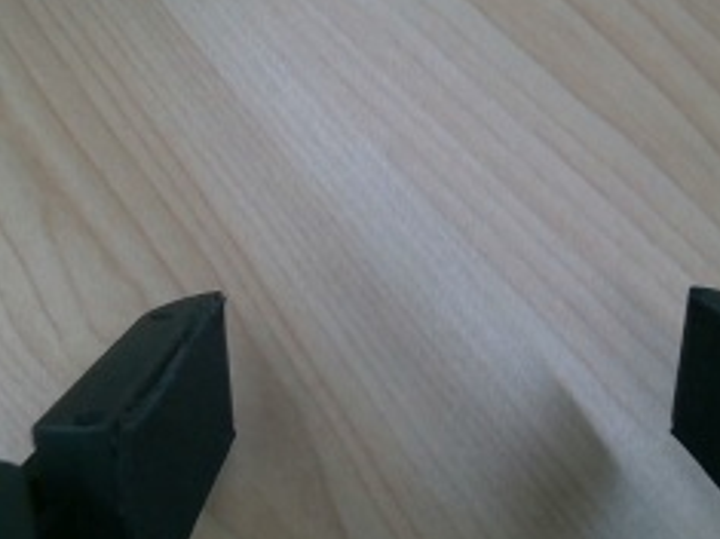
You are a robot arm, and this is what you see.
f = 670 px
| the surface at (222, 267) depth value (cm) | 11.8 |
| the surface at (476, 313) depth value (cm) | 12.0 |
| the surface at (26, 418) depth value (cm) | 10.6 |
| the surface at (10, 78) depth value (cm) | 12.9 |
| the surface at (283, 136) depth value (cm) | 13.0 |
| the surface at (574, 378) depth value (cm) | 11.7 |
